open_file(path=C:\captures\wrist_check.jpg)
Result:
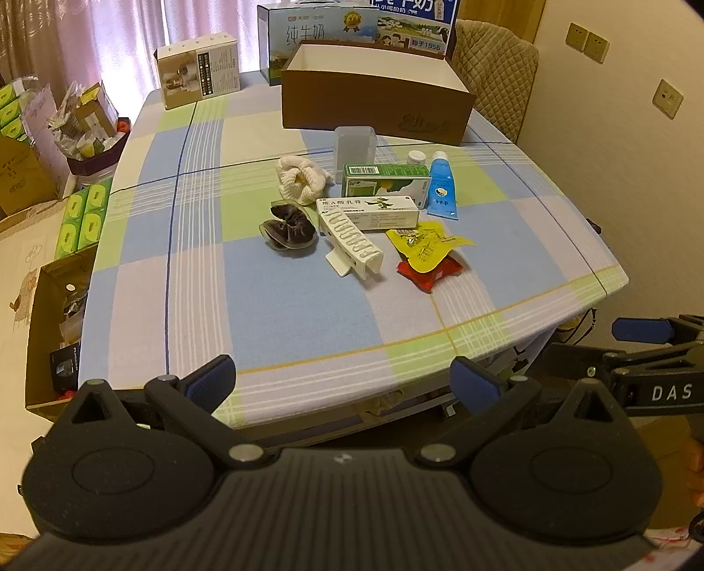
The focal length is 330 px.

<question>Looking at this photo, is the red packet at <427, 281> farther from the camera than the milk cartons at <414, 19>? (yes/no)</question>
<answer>no</answer>
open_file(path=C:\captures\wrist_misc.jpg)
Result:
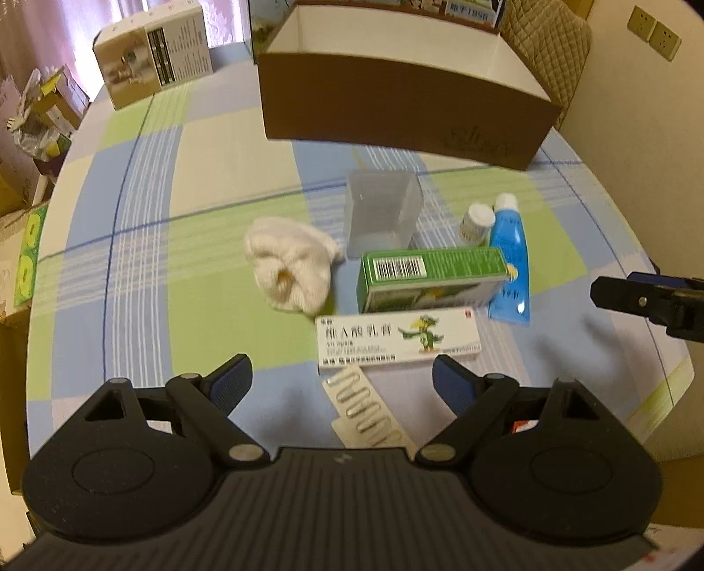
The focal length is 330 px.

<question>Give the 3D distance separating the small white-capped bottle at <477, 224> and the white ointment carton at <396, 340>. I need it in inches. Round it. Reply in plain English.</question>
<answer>Between the small white-capped bottle at <477, 224> and the white ointment carton at <396, 340>, the distance is 5 inches.</answer>
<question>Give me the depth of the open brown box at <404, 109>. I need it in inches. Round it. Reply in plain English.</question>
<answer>Seen from the camera, the open brown box at <404, 109> lies at a depth of 13 inches.</answer>
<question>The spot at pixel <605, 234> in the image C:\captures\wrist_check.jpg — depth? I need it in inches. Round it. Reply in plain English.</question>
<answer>The spot at pixel <605, 234> in the image C:\captures\wrist_check.jpg sits 33 inches from the camera.</answer>
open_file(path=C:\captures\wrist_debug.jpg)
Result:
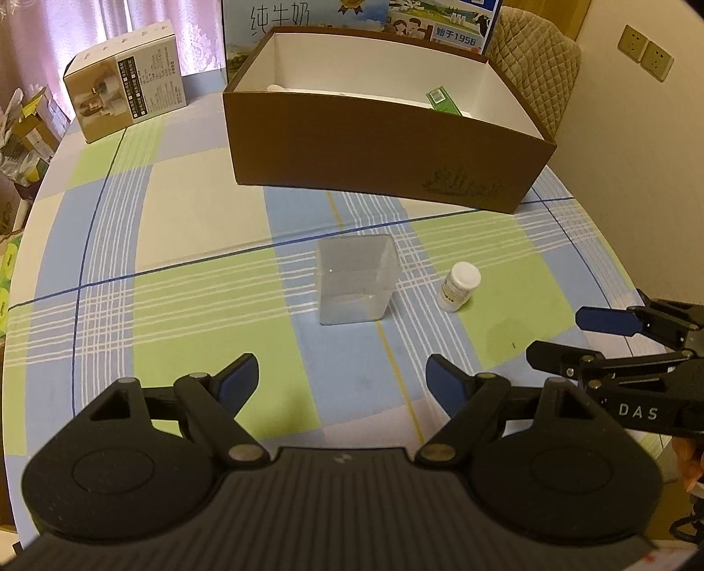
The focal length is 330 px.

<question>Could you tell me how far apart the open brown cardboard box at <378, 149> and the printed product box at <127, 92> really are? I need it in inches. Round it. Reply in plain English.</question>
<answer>Between the open brown cardboard box at <378, 149> and the printed product box at <127, 92>, the distance is 16 inches.</answer>
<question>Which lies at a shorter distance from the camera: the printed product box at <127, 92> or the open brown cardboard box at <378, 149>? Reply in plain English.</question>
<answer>Looking at the printed product box at <127, 92> and the open brown cardboard box at <378, 149>, the camera sits closer to the open brown cardboard box.</answer>
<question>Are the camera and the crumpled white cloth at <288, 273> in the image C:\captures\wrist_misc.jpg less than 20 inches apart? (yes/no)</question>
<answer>yes</answer>
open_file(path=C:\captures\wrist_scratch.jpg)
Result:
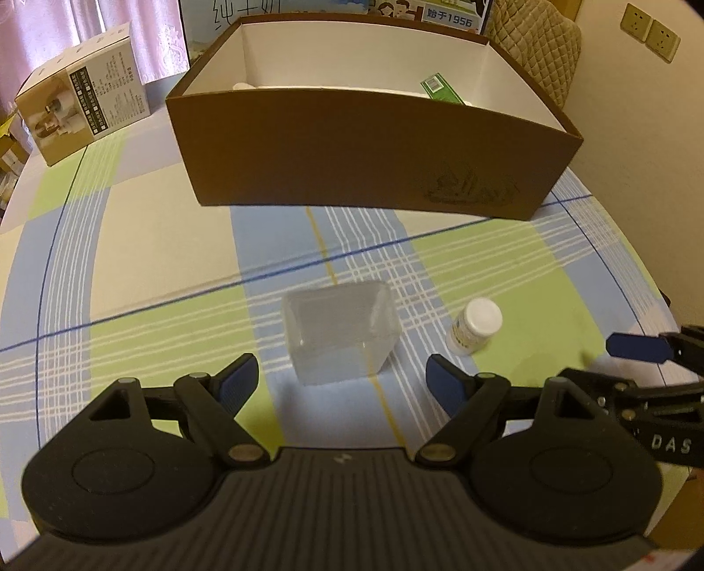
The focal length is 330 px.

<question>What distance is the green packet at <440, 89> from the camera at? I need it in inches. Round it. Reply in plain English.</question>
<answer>The distance from the camera to the green packet at <440, 89> is 13 inches.</answer>
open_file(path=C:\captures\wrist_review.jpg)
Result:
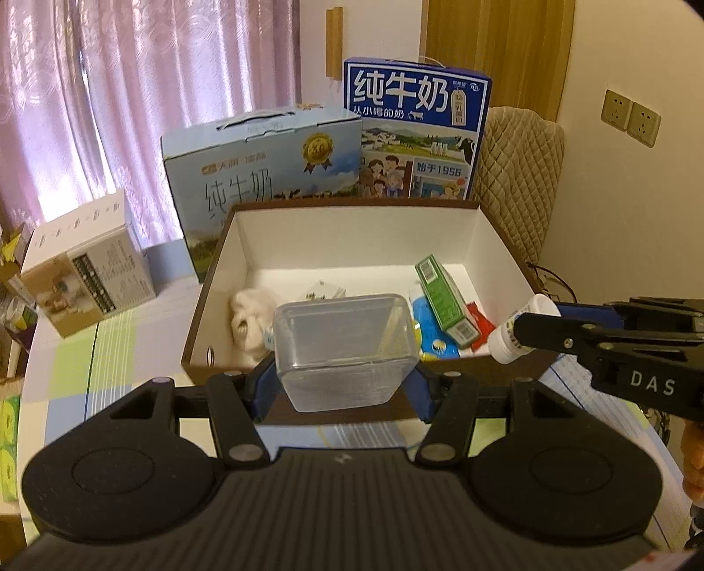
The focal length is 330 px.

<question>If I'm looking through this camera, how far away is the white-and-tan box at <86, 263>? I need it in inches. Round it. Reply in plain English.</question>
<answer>The white-and-tan box at <86, 263> sits 13 inches from the camera.</answer>
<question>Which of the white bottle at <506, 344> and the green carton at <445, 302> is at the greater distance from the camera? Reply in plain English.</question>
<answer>Comparing how far the white bottle at <506, 344> and the green carton at <445, 302> are from the camera, the farther is the green carton.</answer>
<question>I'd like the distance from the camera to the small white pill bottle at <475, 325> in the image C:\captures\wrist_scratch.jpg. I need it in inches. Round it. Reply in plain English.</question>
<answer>The range from the camera to the small white pill bottle at <475, 325> in the image C:\captures\wrist_scratch.jpg is 8 inches.</answer>
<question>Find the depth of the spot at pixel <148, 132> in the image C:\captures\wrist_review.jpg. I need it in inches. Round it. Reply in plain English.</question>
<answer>The distance between the camera and the spot at pixel <148, 132> in the image C:\captures\wrist_review.jpg comes out to 42 inches.</answer>
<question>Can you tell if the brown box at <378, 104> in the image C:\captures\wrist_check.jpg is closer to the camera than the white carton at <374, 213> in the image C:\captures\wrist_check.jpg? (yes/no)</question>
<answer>no</answer>
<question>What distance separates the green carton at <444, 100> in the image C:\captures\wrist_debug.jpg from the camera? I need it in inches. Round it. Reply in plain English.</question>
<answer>The green carton at <444, 100> in the image C:\captures\wrist_debug.jpg is at a depth of 16 inches.</answer>
